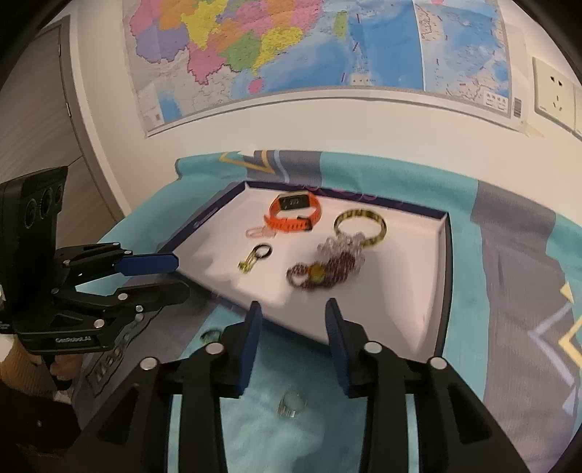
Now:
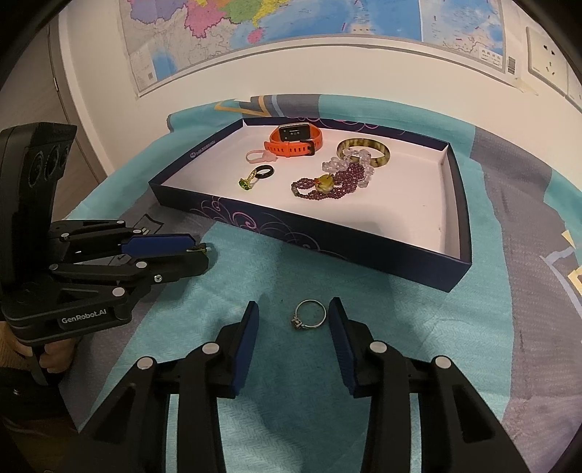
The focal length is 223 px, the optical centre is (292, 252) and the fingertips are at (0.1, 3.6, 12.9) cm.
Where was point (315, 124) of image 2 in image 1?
[314, 193]
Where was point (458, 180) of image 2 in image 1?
[449, 259]
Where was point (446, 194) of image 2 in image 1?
[438, 273]
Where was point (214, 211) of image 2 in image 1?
[215, 299]
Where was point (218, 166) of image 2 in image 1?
[220, 234]
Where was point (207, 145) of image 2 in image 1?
[209, 213]
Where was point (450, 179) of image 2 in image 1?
[444, 255]
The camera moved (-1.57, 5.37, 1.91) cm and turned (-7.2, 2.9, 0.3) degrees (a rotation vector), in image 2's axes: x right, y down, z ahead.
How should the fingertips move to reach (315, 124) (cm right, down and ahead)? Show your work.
In image 1: (314, 193)
Lens distortion: too large to triangulate
Depth by eye ≈ 25.9 cm
Right of the camera ≈ 3.0 cm
Down from the camera ≈ -16.7 cm
From the fingertips = (right, down, depth) - fingertips = (3.0, -16.7, 25.9) - (0.1, 3.6, 12.9) = (2.9, -20.3, 13.0) cm
Between the fingers? no
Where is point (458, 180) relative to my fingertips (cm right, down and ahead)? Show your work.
In image 1: (449, 259)
Lens distortion: too large to triangulate
Depth by eye ≈ 14.9 cm
Right of the camera ≈ 14.6 cm
Down from the camera ≈ -6.3 cm
From the fingertips = (right, down, depth) - fingertips = (14.6, -6.3, 14.9) - (0.1, 3.6, 12.9) = (14.5, -9.9, 2.0) cm
Between the fingers? no
